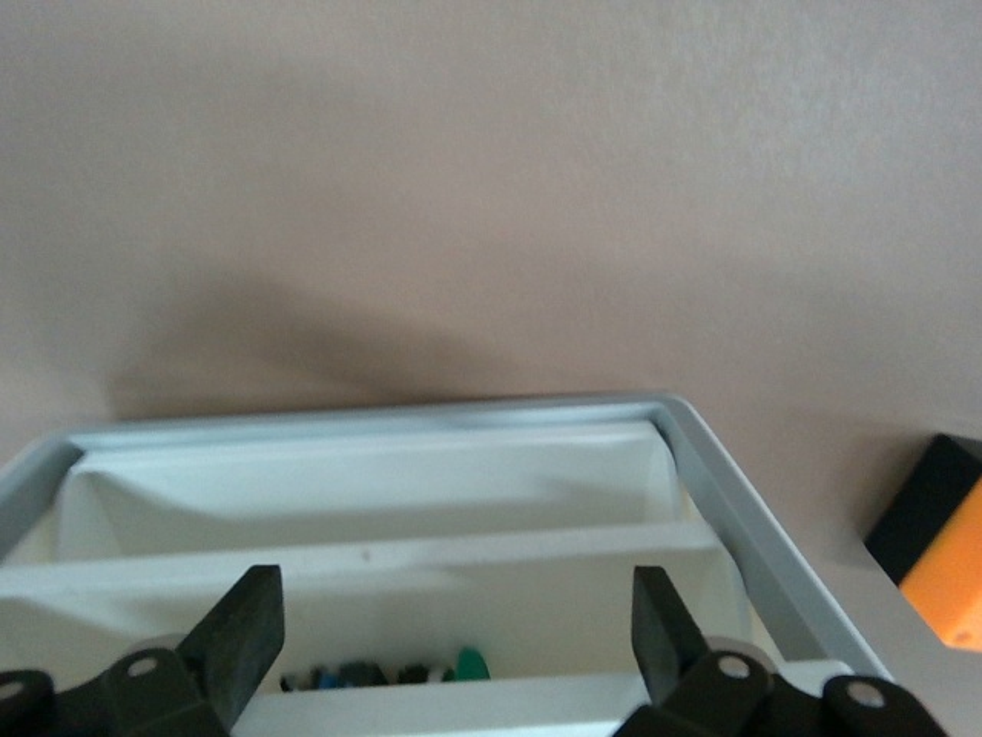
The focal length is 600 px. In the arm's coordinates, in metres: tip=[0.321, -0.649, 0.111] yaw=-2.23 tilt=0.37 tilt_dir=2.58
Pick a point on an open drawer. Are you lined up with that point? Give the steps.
Open drawer: pixel (461, 424)
Where the gripper would land: (461, 406)
Gap right in the picture ≈ 0.000 m
Gap up in the picture ≈ -0.006 m
Picture right, in the arm's axes = (cos(yaw), sin(yaw)) = (cos(-2.23), sin(-2.23)) = (-0.612, -0.790)
Picture up, in the arm's axes = (-sin(yaw), cos(yaw)) = (0.790, -0.612)
Move = gap right × picture right + gap up × picture up = 0.000 × (-0.612, -0.790) + (-0.006) × (0.790, -0.612) = (-0.005, 0.004) m
New position = tip + move = (0.321, -0.649) + (-0.005, 0.004) = (0.316, -0.645) m
Length of the move = √((-0.005)² + 0.004²) = 0.006 m
Lined up (within 0.02 m)? 0.006 < 0.02, so yes
